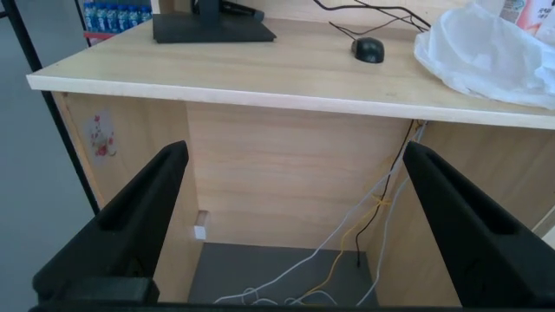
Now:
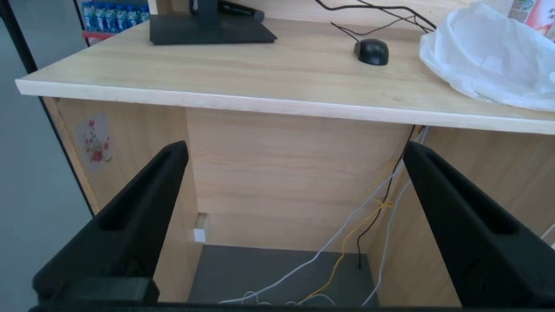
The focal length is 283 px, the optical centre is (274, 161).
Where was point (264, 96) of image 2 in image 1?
[264, 91]
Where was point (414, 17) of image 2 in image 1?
[410, 17]
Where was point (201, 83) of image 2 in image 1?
[203, 79]
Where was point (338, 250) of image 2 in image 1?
[337, 247]
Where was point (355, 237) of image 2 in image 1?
[353, 235]
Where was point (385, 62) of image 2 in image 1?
[381, 60]
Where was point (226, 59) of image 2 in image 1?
[227, 56]
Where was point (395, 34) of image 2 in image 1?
[391, 33]
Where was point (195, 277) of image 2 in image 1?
[195, 274]
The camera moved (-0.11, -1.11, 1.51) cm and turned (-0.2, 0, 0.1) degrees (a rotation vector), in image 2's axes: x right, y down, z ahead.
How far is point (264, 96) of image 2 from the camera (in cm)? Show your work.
Match in image 1: (264, 91)
Lens distortion: small
Without the rotation = (264, 91) rotated by (0.2, 0, -0.1) degrees = (264, 90)
Shift in y = 90 − 96 = -6 px, too small to triangulate
Depth ≈ 32.7 cm
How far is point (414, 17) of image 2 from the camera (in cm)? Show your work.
Match in image 1: (410, 17)
Lens distortion: small
Without the rotation = (410, 17) rotated by (0.2, 0, -0.1) degrees = (410, 16)
Shift in x = 410 − 414 = -4 px, too small to triangulate
Depth ≈ 68.5 cm
